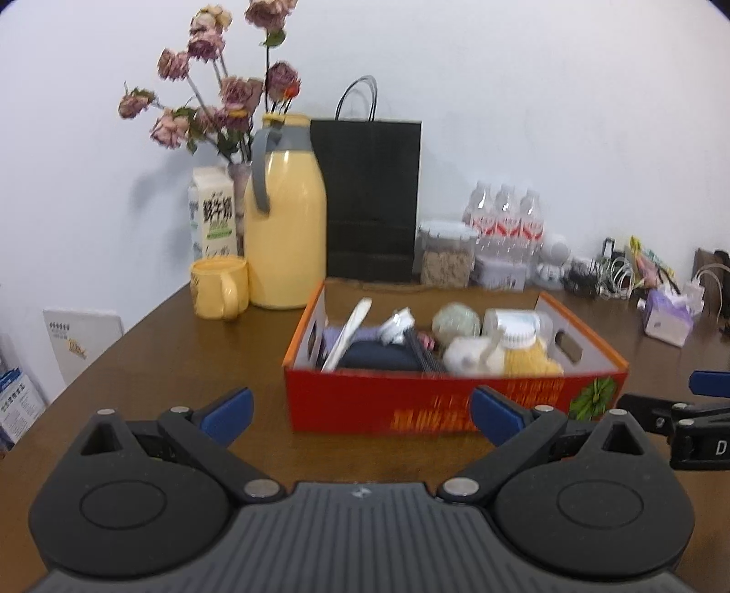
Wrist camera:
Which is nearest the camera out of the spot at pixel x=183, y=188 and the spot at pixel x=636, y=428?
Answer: the spot at pixel x=636, y=428
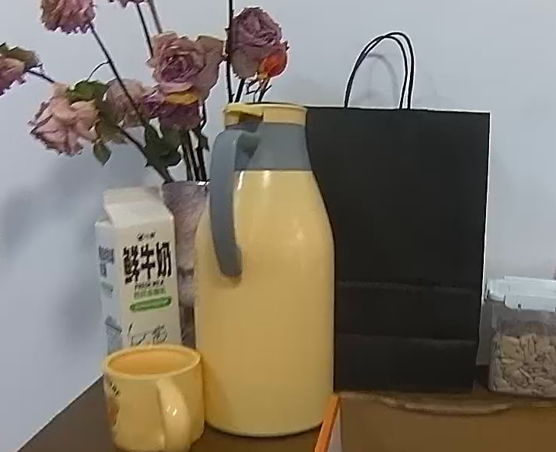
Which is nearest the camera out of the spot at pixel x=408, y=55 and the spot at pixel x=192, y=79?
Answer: the spot at pixel x=192, y=79
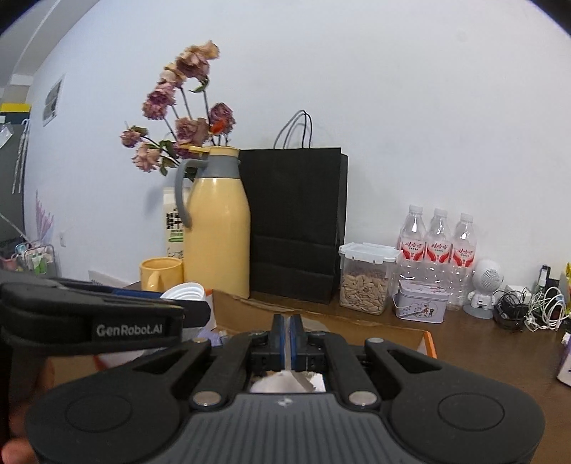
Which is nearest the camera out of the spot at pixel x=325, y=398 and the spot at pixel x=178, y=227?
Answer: the spot at pixel x=325, y=398
